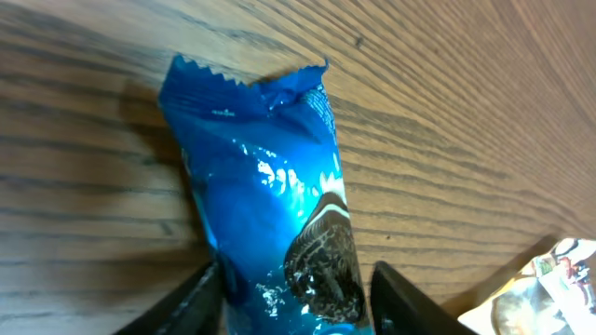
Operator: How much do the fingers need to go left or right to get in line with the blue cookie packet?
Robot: 0.7 cm to the left
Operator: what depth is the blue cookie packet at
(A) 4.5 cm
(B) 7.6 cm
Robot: (B) 7.6 cm
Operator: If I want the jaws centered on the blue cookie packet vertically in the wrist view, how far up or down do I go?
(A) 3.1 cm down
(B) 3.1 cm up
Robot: (B) 3.1 cm up
